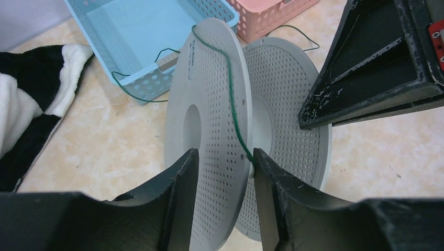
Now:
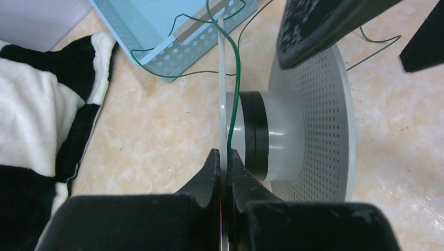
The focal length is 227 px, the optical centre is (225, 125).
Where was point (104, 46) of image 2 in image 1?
[76, 58]
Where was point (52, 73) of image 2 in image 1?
[12, 78]
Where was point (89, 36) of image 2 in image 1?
[60, 46]
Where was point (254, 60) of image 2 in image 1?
hidden
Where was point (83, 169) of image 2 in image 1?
[26, 185]
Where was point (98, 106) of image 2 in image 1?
[59, 119]
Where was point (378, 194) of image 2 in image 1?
hidden
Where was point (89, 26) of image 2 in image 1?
[60, 35]
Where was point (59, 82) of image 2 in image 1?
[19, 87]
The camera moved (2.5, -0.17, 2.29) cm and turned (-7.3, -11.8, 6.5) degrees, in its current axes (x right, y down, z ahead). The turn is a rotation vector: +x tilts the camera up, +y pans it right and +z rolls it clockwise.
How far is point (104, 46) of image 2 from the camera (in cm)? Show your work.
Same point in image 1: (76, 58)
Lens distortion: small
Corrected for the turn = (76, 58) rotated by (7.3, 11.8, -6.5) degrees = (124, 48)
Disparity in x = 124 - 104 = 20 px
Pixels from centre = 124 - 225 = -101 px
Depth = (focal length * move right - pixels from centre * move ahead) / disparity = (227 * 2.5 - (-101) * 2.29) / 20 = (567.5 - (-231.29)) / 20 = 798.79 / 20 = 39.9 cm
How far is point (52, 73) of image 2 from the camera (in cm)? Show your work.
Same point in image 1: (12, 78)
Lens distortion: small
Corrected for the turn = (12, 78) rotated by (7.3, 11.8, -6.5) degrees = (78, 76)
Disparity in x = 78 - 52 = 26 px
Pixels from centre = 78 - 225 = -147 px
Depth = (focal length * move right - pixels from centre * move ahead) / disparity = (227 * 2.5 - (-147) * 2.29) / 26 = (567.5 - (-336.63)) / 26 = 904.13 / 26 = 34.8 cm
